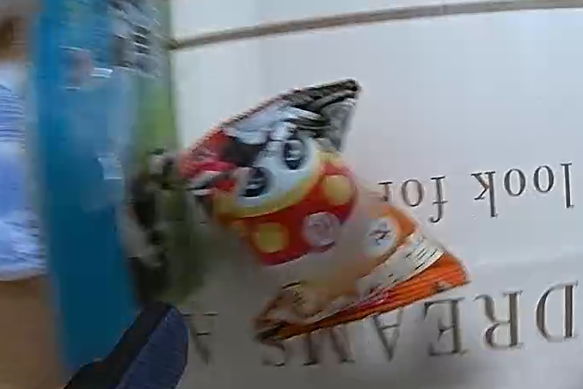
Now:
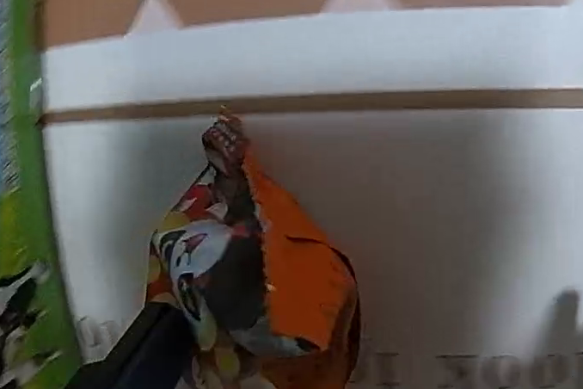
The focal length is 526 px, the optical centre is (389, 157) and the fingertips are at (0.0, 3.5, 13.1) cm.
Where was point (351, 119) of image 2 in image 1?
[403, 24]
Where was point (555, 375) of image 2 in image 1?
[549, 181]
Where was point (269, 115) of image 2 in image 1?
[350, 26]
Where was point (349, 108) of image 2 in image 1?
[402, 18]
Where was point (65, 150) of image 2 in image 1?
[191, 65]
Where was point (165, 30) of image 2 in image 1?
out of view
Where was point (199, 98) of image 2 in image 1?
[303, 19]
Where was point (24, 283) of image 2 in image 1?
[164, 161]
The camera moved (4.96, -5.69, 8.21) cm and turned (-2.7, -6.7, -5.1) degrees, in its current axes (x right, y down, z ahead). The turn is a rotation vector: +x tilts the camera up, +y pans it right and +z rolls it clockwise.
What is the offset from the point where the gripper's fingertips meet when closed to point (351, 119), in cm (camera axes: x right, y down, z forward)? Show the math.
In image 1: (403, 24)
Lens distortion: small
With the camera's turn undone = (403, 24) rotated by (2.7, 6.7, 5.1) degrees = (479, 0)
Shift in x = 479 - 351 = 128 px
Pixels from centre = 479 - 389 = 90 px
Depth = (focal length × move right - pixels from centre × move ahead) / shift = (526 × 4.96 - 90 × 8.21) / 128 = (2608.96 - 738.9) / 128 = 1870.06 / 128 = 14.6 cm
Right of the camera = (x - centre x) × depth / focal length = (351 - 389) × 14.6 / 526 = -1.1 cm
Down from the camera = (y - centre y) × depth / focal length = (119 - 157) × 14.6 / 526 = -1.1 cm
From the fingertips = (right, down, depth) - fingertips = (-1.1, -1.1, 14.6) - (0.0, 3.5, 13.1) = (-1.1, -4.6, 1.5) cm
Between the fingers? no
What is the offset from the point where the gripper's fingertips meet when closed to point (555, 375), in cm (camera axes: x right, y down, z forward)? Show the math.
In image 1: (549, 181)
Lens distortion: too large to triangulate
Depth by eye ≈ 14.5 cm
Right of the camera ≈ 5.1 cm
Down from the camera ≈ 6.6 cm
From the fingertips = (right, down, depth) - fingertips = (5.1, 6.6, 14.5) - (0.0, 3.5, 13.1) = (5.1, 3.1, 1.4) cm
Between the fingers? no
